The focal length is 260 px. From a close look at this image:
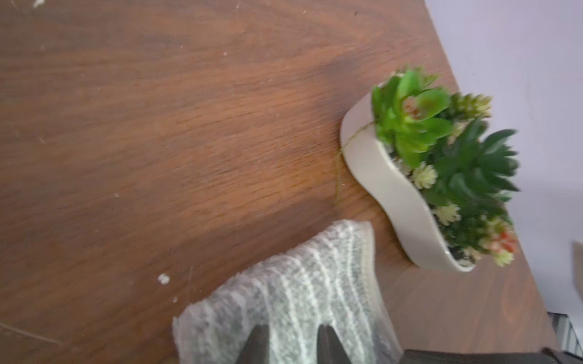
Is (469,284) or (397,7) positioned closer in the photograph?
(469,284)

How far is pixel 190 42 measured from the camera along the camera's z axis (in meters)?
0.168

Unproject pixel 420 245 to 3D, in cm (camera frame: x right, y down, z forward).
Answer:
(10.8, 5.0, 21.6)

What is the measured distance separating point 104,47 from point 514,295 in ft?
1.685

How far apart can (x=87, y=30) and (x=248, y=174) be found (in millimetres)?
113

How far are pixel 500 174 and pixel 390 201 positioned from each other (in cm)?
7.3

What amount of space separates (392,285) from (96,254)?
0.676 feet

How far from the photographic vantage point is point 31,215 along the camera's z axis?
0.106m

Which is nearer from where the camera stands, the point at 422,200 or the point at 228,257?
the point at 228,257

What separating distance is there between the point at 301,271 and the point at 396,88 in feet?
0.411

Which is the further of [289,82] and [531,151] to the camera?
[531,151]

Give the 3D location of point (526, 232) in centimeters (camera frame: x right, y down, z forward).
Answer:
(41.3, 8.3, 45.4)

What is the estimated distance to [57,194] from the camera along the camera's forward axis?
0.112 m

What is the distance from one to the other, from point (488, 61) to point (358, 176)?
39.6 centimetres

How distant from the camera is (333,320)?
153mm

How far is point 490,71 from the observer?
16.85 inches

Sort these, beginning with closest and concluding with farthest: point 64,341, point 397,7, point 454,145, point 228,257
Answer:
point 64,341 < point 228,257 < point 454,145 < point 397,7

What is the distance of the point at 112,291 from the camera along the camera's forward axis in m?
0.115

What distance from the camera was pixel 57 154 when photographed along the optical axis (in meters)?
0.116

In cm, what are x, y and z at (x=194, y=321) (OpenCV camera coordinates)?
(-4.1, 5.5, 10.9)

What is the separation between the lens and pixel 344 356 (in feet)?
0.252

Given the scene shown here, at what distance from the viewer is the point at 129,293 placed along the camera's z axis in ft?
0.386

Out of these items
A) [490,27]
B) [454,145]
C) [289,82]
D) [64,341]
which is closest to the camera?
[64,341]
